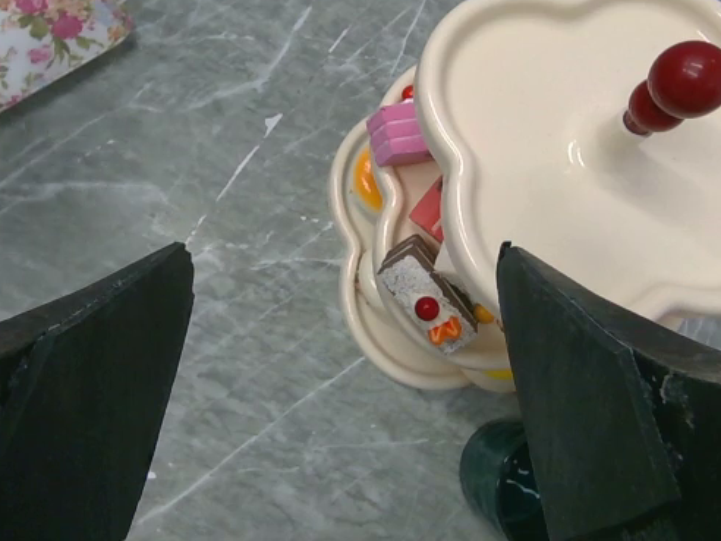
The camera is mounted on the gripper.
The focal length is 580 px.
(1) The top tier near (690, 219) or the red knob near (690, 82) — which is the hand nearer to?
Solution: The red knob.
